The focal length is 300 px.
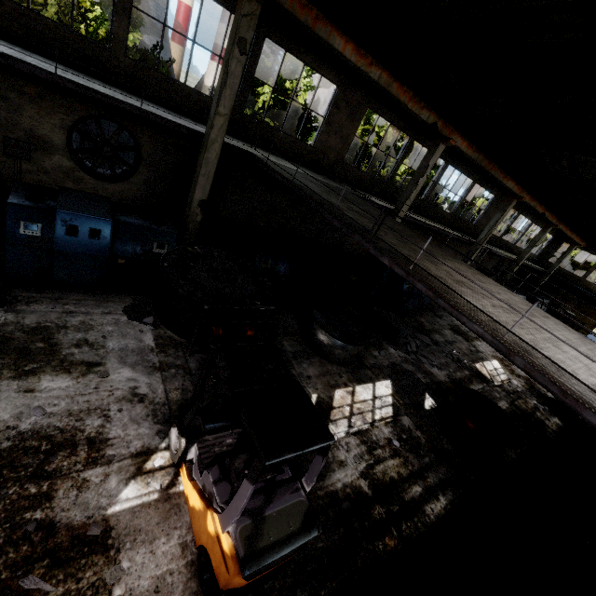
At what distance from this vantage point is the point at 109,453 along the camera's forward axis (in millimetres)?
4676

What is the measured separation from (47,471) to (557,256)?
4773 centimetres

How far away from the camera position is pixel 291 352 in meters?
8.68

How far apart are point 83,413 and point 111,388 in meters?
0.63

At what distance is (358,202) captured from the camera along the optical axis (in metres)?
11.2

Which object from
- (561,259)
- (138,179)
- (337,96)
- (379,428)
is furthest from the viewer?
(561,259)

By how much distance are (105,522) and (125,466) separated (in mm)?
759

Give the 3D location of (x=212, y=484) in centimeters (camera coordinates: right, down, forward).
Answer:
(-111, 243, 388)

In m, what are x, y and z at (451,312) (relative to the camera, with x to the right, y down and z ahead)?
(2.50, 0.24, 4.87)

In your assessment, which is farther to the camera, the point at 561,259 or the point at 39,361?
the point at 561,259

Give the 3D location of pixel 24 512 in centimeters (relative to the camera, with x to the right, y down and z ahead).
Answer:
(-344, 270, 375)

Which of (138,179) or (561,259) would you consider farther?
(561,259)

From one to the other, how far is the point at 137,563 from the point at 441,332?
14878 millimetres

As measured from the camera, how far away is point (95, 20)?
12.5 metres

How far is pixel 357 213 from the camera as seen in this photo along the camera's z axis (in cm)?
850

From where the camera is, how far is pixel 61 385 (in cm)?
524

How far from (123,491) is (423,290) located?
5.68m

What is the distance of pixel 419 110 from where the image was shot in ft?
39.5

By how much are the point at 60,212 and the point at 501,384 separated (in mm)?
16395

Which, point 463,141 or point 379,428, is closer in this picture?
point 379,428

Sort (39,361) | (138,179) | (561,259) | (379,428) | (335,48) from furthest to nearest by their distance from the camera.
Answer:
(561,259), (138,179), (335,48), (379,428), (39,361)

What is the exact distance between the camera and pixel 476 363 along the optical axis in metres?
13.8

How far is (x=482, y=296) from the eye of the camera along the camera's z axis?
6.05 m
